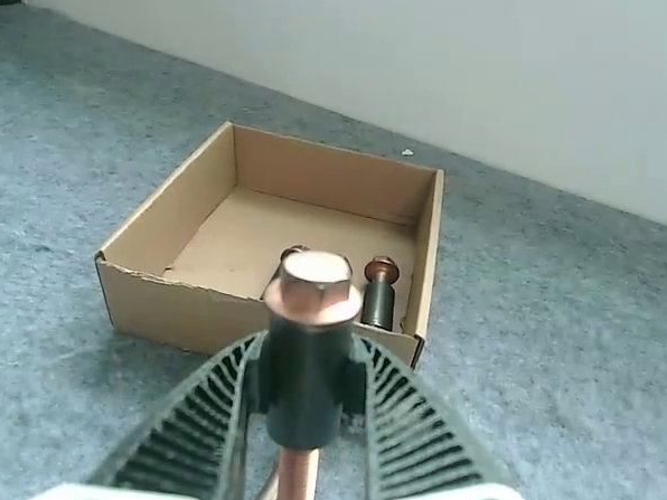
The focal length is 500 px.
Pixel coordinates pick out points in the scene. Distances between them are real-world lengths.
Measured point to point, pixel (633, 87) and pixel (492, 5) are 0.122 m apart.
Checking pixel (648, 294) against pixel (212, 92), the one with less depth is pixel (648, 294).
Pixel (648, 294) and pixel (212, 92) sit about 0.420 m from each other.
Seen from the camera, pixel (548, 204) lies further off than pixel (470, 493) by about 0.338 m.
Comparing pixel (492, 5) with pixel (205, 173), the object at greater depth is pixel (492, 5).
